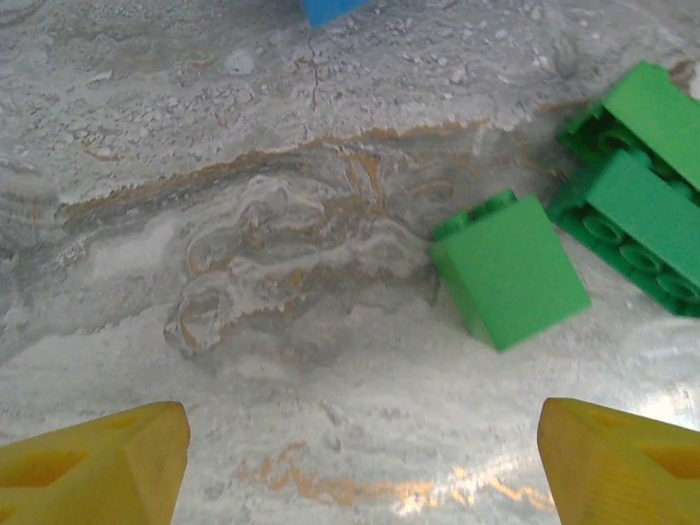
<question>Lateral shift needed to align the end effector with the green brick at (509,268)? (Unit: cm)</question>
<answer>right: 4.4 centimeters</answer>
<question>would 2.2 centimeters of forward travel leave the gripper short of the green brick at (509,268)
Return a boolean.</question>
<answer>true</answer>
